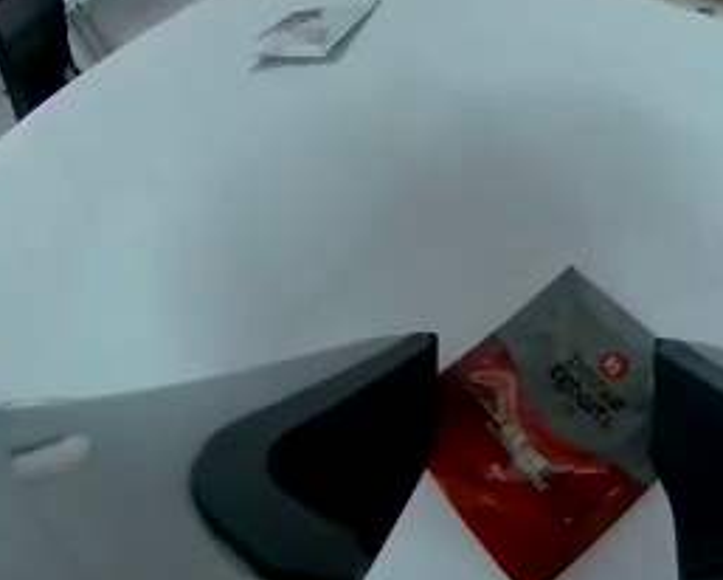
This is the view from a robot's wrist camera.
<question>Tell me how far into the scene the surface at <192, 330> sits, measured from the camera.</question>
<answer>about 0.183 m</answer>
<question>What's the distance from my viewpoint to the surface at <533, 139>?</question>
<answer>about 0.153 m</answer>
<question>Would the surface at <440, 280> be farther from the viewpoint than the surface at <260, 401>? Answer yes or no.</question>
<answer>yes</answer>
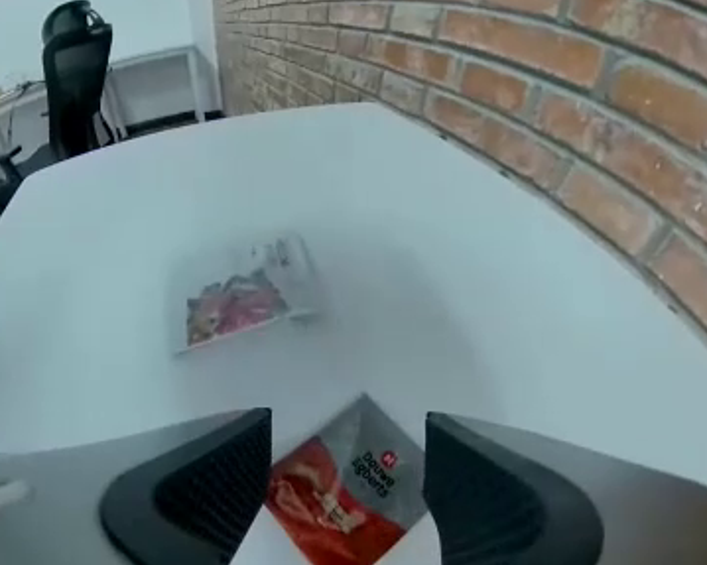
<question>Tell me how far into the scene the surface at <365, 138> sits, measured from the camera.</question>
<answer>about 0.356 m</answer>
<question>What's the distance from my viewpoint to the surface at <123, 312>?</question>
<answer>about 0.160 m</answer>
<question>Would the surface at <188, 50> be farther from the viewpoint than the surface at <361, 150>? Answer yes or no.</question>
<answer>yes</answer>
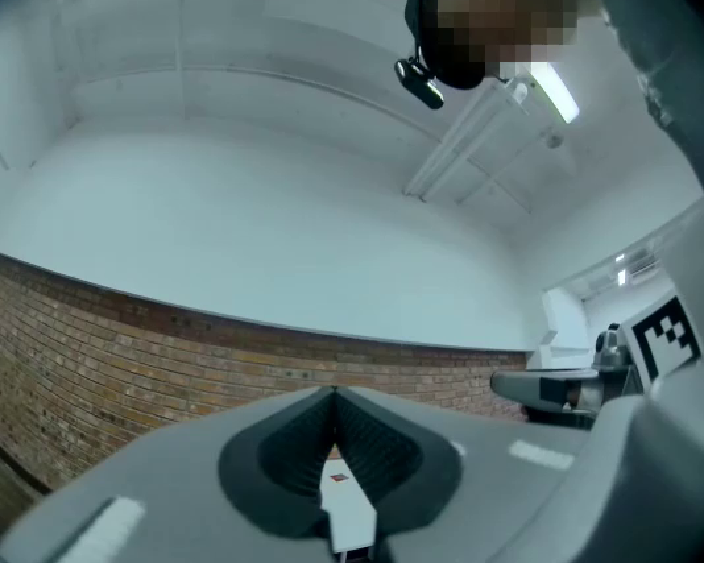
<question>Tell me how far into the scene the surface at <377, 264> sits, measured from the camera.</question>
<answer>about 1.171 m</answer>
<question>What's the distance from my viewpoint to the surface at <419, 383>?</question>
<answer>about 1.101 m</answer>
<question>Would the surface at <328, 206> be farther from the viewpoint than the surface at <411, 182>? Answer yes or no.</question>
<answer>no</answer>
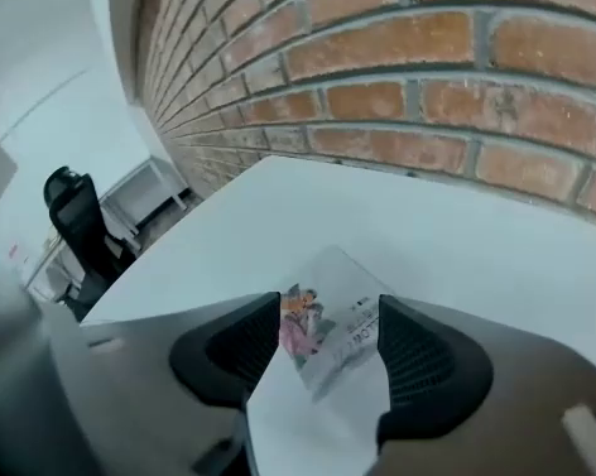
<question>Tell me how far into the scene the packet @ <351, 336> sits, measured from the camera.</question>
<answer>about 0.115 m</answer>
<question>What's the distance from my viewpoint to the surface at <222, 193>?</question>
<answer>about 0.322 m</answer>
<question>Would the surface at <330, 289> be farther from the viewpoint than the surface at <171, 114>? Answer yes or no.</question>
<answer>no</answer>
